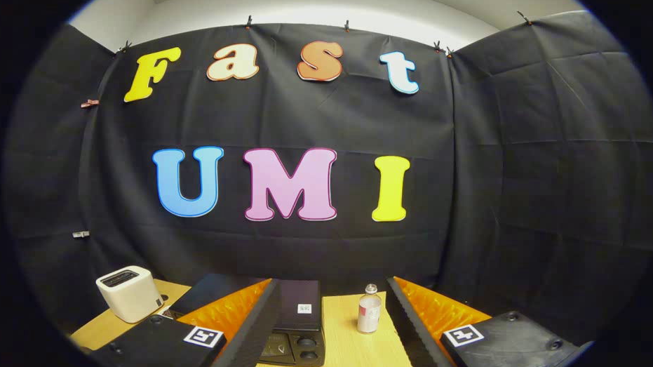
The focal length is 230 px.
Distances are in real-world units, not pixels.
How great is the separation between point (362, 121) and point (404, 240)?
62.3 cm

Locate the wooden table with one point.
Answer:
[355,360]

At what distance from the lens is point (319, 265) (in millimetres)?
888

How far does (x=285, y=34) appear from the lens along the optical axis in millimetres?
894

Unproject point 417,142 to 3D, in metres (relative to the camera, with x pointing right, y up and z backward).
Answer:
(0.413, 0.214, -0.973)

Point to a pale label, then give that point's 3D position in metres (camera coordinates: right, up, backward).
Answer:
[369,311], at (0.112, -0.385, -0.510)

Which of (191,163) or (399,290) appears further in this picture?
(191,163)

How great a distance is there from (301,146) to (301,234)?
0.400 meters

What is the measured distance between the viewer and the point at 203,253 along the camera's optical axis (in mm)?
822

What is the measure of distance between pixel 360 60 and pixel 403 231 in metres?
0.936

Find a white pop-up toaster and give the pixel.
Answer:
[128,292]

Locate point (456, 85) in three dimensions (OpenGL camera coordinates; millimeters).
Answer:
(697, 617, -995)

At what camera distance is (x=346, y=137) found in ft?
3.037

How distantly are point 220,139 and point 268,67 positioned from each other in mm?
425

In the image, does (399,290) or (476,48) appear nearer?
(399,290)

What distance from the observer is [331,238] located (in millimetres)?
899

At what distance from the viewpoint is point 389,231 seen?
93.7cm

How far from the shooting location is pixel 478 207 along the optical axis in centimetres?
86.9

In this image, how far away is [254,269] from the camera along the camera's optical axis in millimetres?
851

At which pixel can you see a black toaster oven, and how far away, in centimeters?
(296, 321), 37.0 centimeters
